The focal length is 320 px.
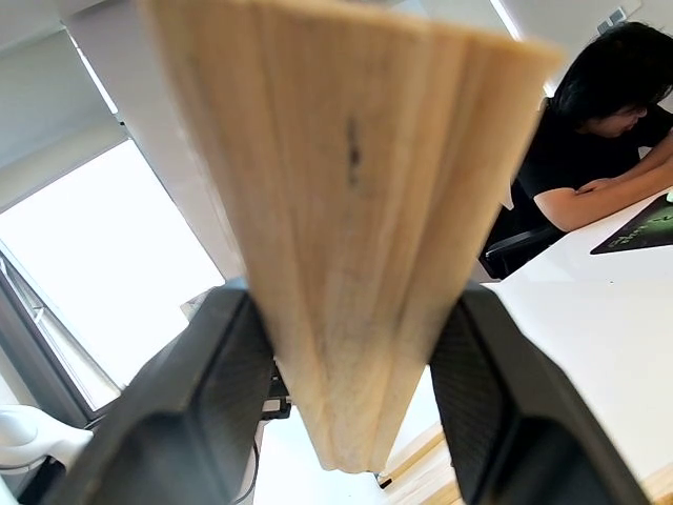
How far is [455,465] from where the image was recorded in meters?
0.072

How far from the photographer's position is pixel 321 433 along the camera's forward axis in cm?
11.9

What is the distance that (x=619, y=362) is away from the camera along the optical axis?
36.6 centimetres

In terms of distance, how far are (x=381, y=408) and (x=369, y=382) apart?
1.8cm

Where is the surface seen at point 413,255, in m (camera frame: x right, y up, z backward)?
(0.014, 0.002, -0.063)

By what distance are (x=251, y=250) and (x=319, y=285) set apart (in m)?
0.016

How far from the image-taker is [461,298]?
0.230 feet

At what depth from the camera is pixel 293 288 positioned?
69 millimetres

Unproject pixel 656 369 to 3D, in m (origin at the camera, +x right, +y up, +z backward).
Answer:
(0.327, -0.106, -0.327)

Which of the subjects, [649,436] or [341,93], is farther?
[649,436]

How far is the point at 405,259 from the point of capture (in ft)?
0.208

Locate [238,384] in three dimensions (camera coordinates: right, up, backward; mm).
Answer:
(-22, -24, -67)

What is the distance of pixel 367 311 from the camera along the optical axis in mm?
71

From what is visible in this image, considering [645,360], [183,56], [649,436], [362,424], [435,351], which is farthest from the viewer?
[645,360]

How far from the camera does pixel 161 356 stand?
61mm

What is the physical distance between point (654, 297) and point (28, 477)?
0.702m

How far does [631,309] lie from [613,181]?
61.8 centimetres

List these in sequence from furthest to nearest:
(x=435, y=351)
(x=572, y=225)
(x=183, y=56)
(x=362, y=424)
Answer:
(x=572, y=225) → (x=362, y=424) → (x=435, y=351) → (x=183, y=56)

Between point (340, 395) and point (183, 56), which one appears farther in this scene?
point (340, 395)

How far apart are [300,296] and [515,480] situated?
2.15 inches

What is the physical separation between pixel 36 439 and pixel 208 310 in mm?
305

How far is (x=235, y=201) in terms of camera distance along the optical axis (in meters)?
0.060
